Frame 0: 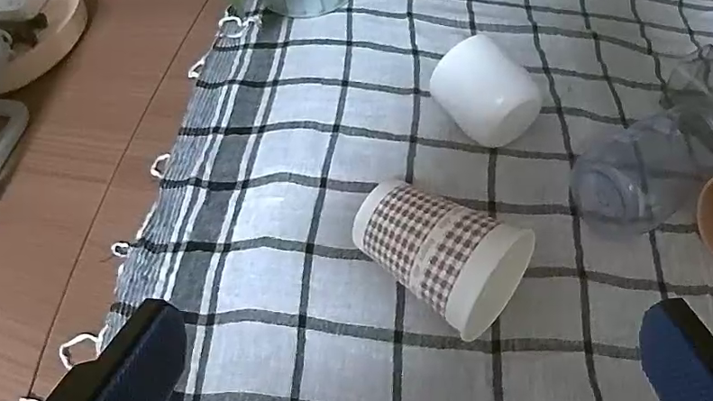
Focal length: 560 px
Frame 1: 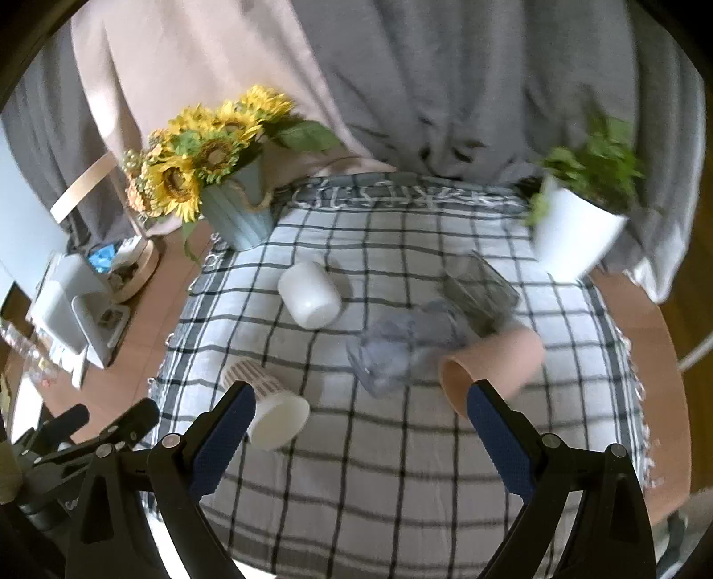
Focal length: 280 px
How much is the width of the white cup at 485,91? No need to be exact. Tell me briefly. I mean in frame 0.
Best guess: 3 inches.
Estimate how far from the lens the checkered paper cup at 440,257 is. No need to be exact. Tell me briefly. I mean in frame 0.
Depth: 12 inches.
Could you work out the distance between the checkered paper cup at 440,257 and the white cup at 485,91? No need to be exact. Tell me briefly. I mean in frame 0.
My estimate is 6 inches.
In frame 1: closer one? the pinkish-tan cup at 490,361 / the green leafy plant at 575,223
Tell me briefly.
Should be the pinkish-tan cup.
